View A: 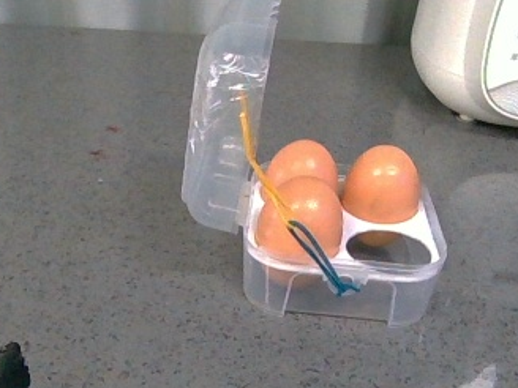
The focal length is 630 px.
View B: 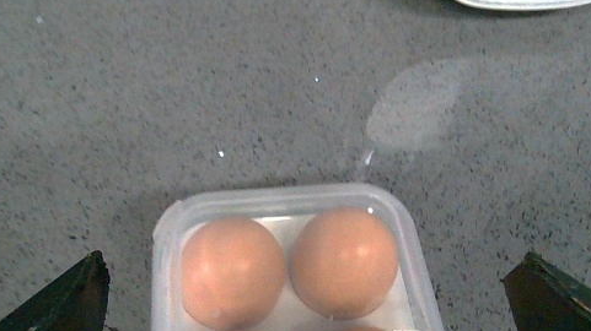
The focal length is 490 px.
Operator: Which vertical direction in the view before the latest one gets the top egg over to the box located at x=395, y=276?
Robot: down
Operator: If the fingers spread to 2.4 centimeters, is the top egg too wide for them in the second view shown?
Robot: yep
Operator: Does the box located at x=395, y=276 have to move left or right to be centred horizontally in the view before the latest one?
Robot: left
